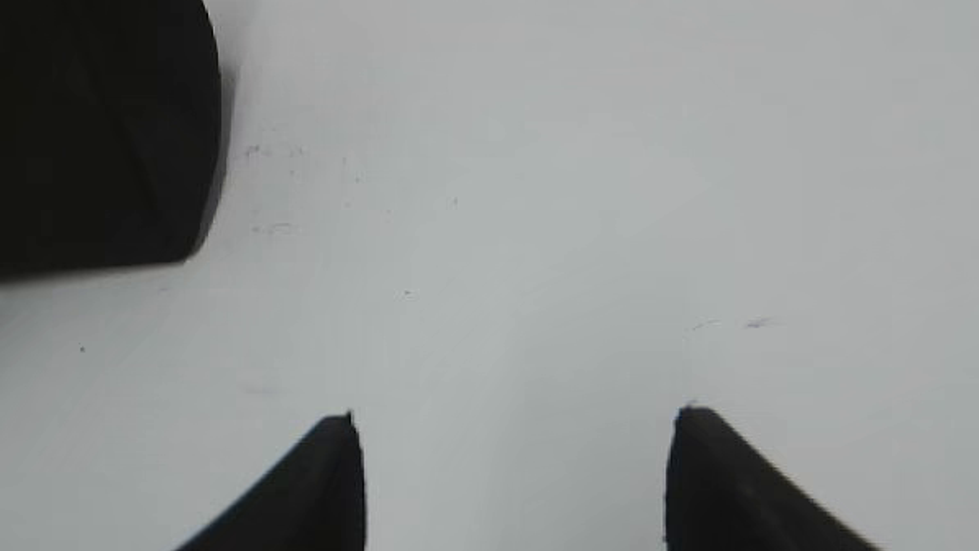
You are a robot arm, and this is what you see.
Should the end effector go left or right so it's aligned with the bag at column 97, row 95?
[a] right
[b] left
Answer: [b]
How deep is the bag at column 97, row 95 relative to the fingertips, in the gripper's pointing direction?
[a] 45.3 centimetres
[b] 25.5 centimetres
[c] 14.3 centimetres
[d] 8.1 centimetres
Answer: [b]
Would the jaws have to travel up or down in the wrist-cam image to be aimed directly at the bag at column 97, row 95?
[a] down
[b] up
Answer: [b]
